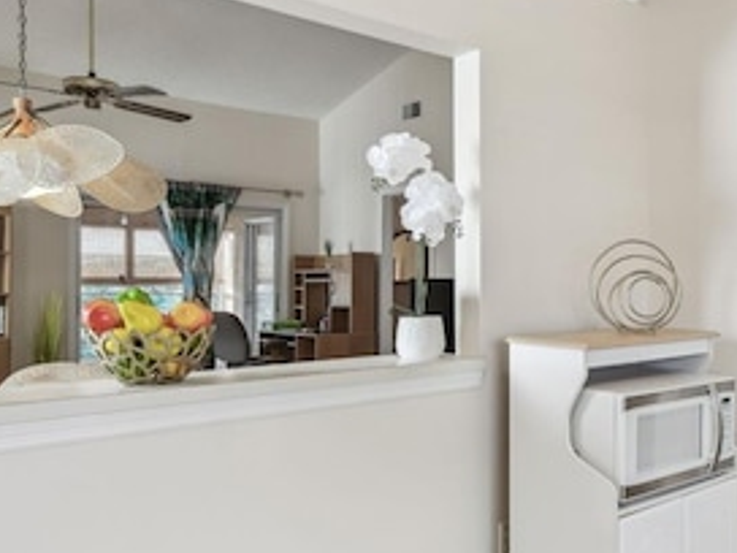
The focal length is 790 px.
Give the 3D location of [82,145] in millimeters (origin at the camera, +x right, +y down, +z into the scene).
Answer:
(-807, -388, 2593)

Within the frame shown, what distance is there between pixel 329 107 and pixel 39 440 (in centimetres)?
633

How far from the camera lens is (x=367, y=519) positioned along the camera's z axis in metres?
2.18

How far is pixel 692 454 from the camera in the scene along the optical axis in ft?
7.00

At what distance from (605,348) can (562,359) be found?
0.12 meters

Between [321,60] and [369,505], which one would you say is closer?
[369,505]

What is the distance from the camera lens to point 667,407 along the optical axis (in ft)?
6.81

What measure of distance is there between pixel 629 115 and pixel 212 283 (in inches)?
206

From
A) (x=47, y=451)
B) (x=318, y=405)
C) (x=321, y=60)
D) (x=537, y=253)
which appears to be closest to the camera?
(x=47, y=451)

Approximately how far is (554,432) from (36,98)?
6.04m

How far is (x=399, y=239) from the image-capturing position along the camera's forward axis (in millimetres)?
6668

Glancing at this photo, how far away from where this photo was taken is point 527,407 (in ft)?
7.42

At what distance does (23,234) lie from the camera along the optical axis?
6601mm

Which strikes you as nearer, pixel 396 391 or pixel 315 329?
pixel 396 391

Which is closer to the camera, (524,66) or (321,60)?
(524,66)

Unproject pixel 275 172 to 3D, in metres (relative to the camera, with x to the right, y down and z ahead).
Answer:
(-0.79, -0.97, 7.73)

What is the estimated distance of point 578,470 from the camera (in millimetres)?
2078

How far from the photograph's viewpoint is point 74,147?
2592 millimetres

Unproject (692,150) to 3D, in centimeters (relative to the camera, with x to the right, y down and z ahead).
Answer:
(116, -46, 266)

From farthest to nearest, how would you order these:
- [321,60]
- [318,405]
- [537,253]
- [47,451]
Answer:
1. [321,60]
2. [537,253]
3. [318,405]
4. [47,451]

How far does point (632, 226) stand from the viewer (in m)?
2.77

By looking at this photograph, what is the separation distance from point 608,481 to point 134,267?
5.80 m

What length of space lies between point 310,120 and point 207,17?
6.63 ft
